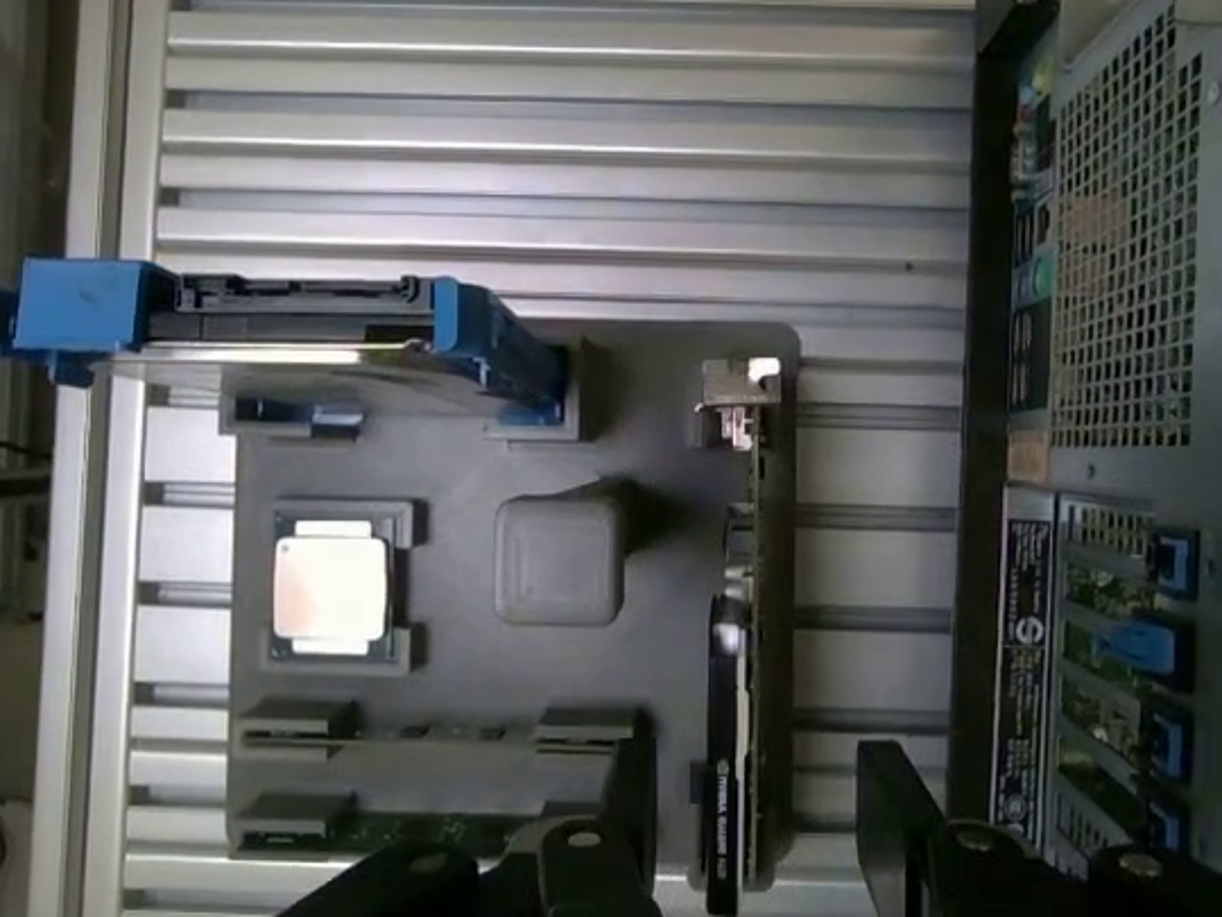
Prompt: Tell me how wide the square silver processor chip is.
Response: My estimate is 1.7 inches.

